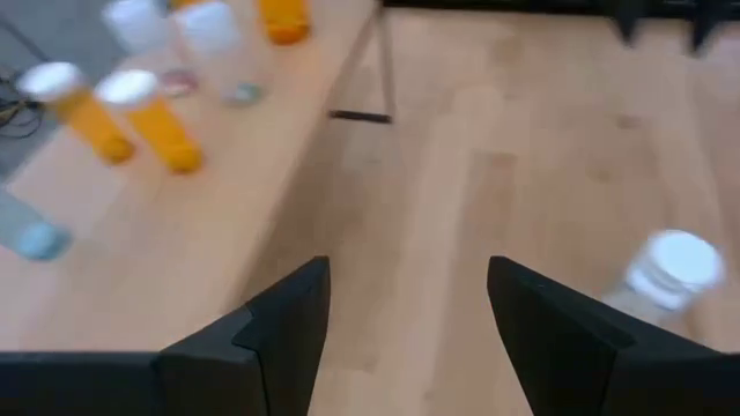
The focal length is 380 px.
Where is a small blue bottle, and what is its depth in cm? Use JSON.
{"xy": [31, 236], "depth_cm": 20.2}
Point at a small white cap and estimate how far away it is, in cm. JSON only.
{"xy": [52, 80], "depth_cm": 20.1}
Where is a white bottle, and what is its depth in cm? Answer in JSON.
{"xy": [676, 266], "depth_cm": 23.6}
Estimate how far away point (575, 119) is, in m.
0.424
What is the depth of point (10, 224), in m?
0.191
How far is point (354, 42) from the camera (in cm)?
29.6
